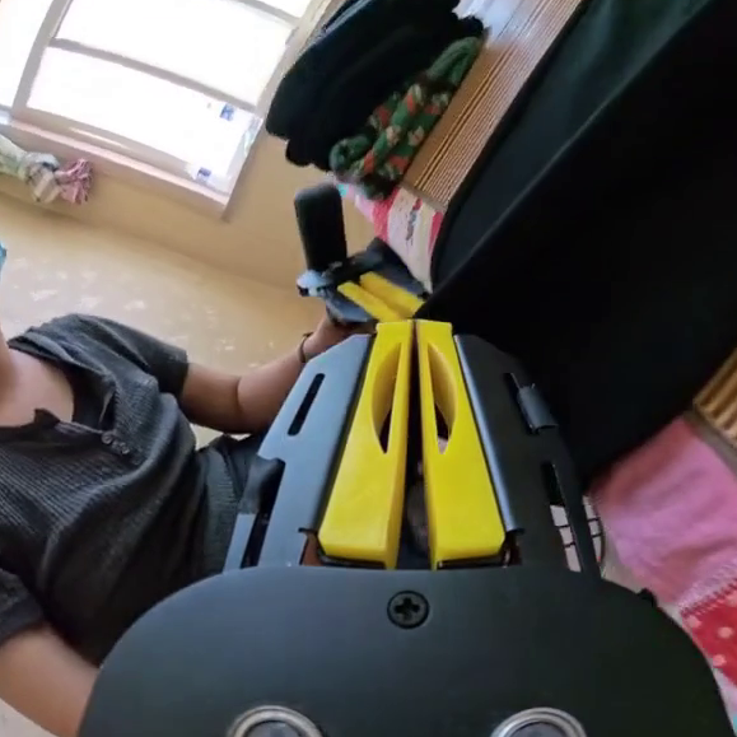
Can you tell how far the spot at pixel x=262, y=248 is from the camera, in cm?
200 centimetres
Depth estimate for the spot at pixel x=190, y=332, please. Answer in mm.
1484 millimetres
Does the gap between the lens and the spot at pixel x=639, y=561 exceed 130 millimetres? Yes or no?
yes
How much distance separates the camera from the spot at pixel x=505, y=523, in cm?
6 centimetres
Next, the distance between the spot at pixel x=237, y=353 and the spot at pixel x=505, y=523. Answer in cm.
162 centimetres
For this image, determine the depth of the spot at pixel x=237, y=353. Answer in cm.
155 centimetres
